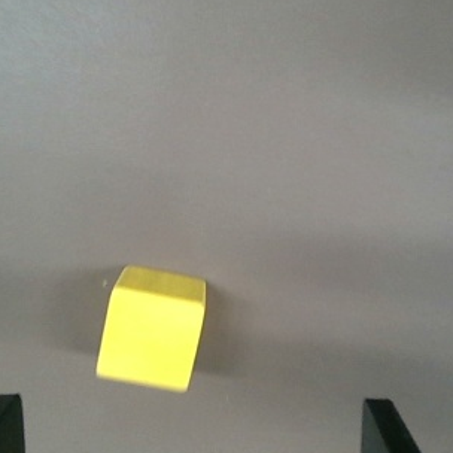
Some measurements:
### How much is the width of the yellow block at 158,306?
5.0 centimeters

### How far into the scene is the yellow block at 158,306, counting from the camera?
30.7 centimeters

